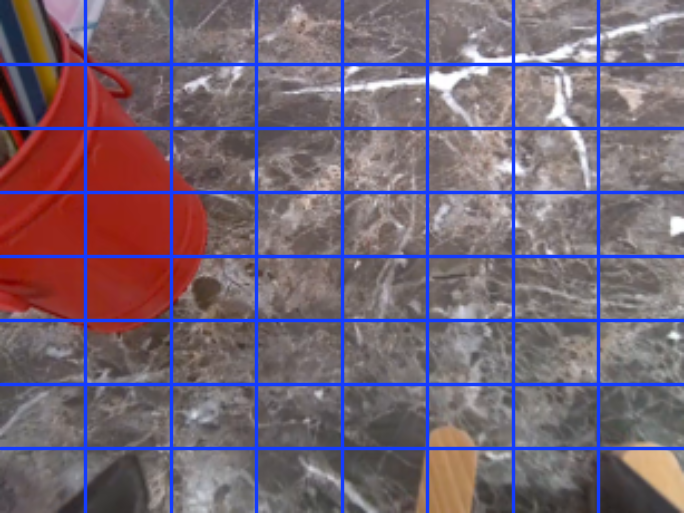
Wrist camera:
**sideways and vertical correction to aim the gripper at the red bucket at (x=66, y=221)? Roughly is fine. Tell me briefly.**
11 centimetres left and 1 centimetre up.

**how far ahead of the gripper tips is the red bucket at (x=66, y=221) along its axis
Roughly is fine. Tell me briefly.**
9 centimetres ahead.

